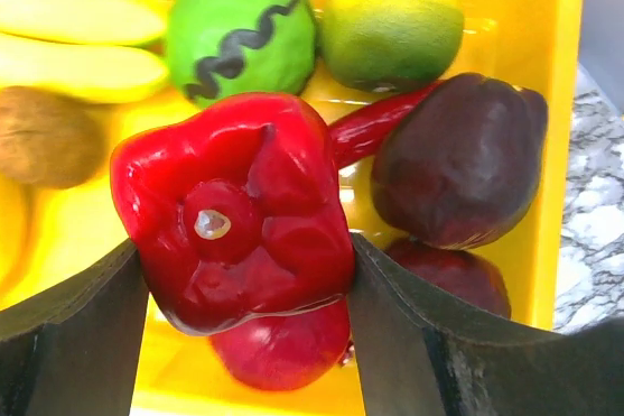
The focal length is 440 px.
Input: Depth estimate for the red pepper at (226, 200), please. (Unit: millimetres)
Output: 118 millimetres, roughly.
Input: What's the depth of the dark purple fruit at (456, 172) in this frame, in millimetres?
Output: I'd estimate 184 millimetres.
Input: Set the gripper width for the red pepper at (226, 200): how wide is it, in millimetres?
Output: 58 millimetres wide.
Input: Across, is the dark purple fruit at (456, 172) bigger than 150 millimetres?
Output: no
